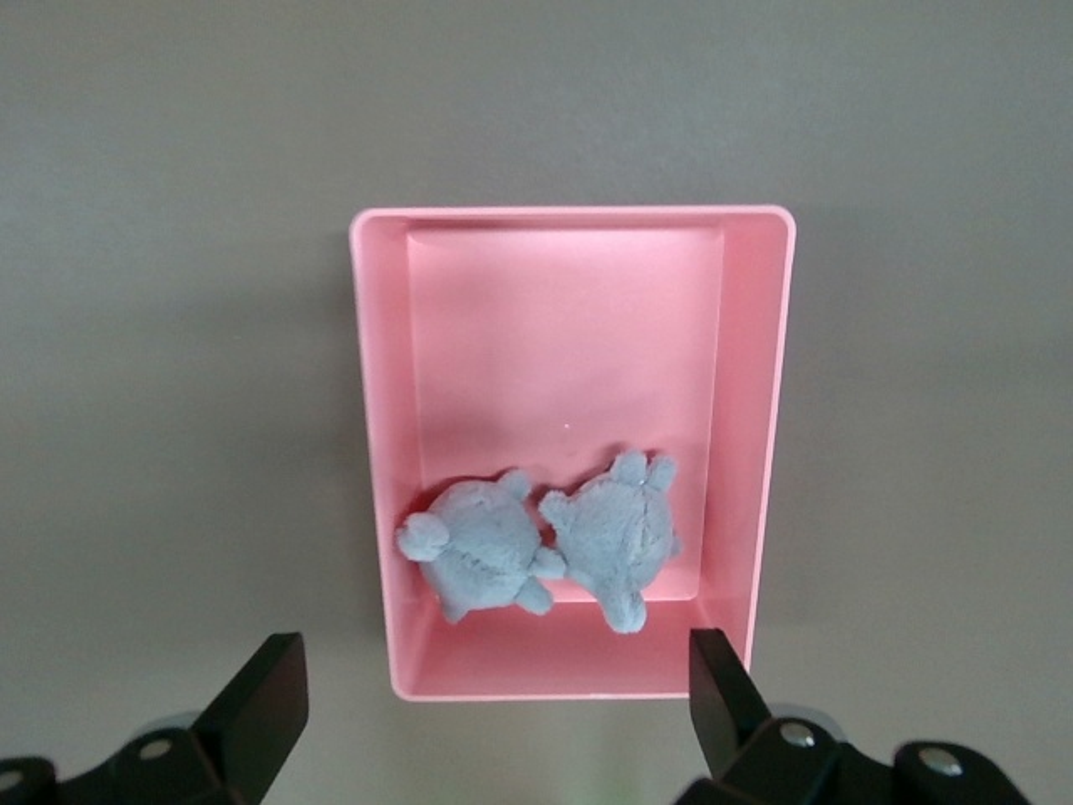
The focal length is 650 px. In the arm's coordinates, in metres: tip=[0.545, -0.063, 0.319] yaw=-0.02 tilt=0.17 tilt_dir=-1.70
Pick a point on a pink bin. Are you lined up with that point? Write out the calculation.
Pink bin: at (539, 339)
Where the gripper would land: (528, 365)
Gap right in the image: about 0.008 m
Gap up in the image: about 0.019 m
Image right, in the arm's axes = (cos(yaw), sin(yaw)) = (cos(-0.02), sin(-0.02)) = (1.000, -0.020)
Image up, in the arm's axes = (-sin(yaw), cos(yaw)) = (0.020, 1.000)
Move = gap right * image right + gap up * image up = 0.008 * (1.000, -0.020) + 0.019 * (0.020, 1.000) = (0.008, 0.019) m
New position = tip + move = (0.545, -0.063) + (0.008, 0.019) = (0.553, -0.044) m
Length of the move = sqrt(0.008^2 + 0.019^2) = 0.021 m
Lined up (within 0.02 m)? 0.021 >= 0.02, so no
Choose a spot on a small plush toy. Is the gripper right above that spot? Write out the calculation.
Small plush toy: at (475, 544)
Where the gripper would land: (528, 365)
Gap right in the image: about -0.036 m
Gap up in the image: about -0.109 m
Image right, in the arm's axes = (cos(yaw), sin(yaw)) = (cos(-0.02), sin(-0.02)) = (1.000, -0.020)
Image up, in the arm's axes = (-sin(yaw), cos(yaw)) = (0.020, 1.000)
Move = gap right * image right + gap up * image up = -0.036 * (1.000, -0.020) + (-0.109) * (0.020, 1.000) = (-0.038, -0.108) m
New position = tip + move = (0.545, -0.063) + (-0.038, -0.108) = (0.507, -0.171) m
Length of the move = sqrt((-0.038)^2 + (-0.108)^2) = 0.114 m
Lined up (within 0.02 m)? 0.114 >= 0.02, so no
